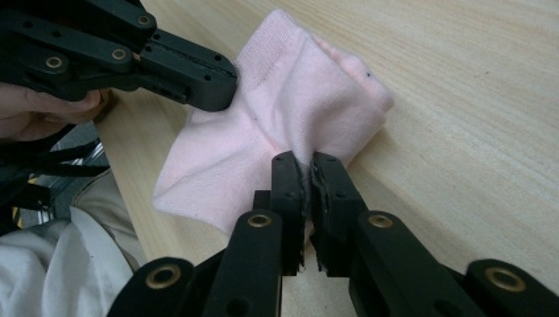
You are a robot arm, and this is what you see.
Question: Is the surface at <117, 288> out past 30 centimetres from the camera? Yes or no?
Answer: no

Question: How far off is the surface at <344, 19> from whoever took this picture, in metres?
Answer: 0.149

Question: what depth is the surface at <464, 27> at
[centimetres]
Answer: 12.0

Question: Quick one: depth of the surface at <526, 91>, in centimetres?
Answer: 10.1

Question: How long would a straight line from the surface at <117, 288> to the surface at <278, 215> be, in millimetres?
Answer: 192

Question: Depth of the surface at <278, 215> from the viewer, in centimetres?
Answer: 6.9

